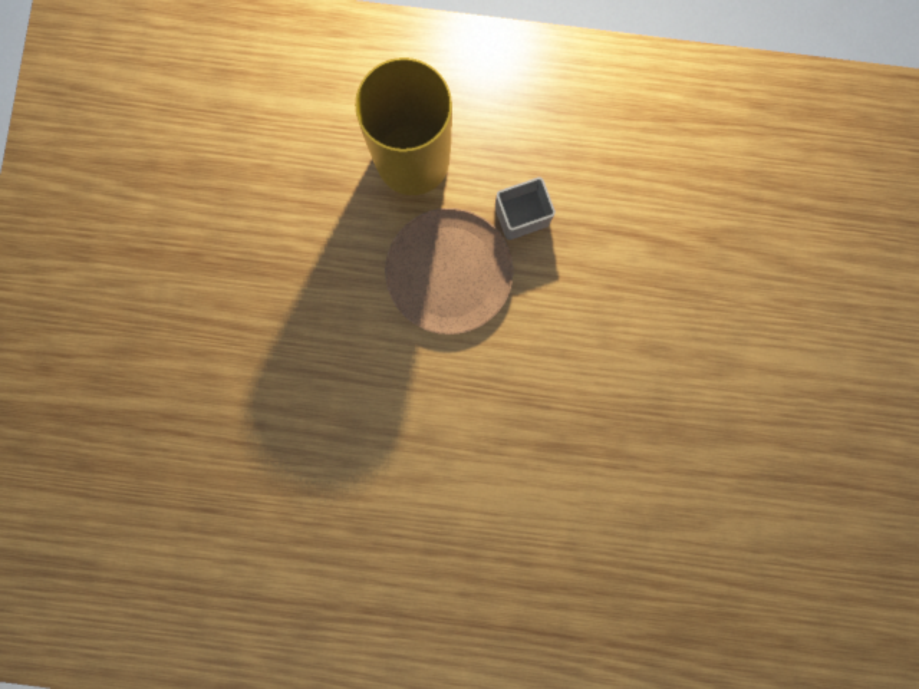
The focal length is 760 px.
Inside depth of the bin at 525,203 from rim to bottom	2.3 inches
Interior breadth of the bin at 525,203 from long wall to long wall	2.2 inches
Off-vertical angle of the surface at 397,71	0 deg
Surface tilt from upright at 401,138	89 deg
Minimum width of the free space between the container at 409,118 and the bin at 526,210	3.3 inches
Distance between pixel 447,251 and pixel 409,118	8.1 inches
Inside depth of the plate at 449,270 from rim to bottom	0.5 inches
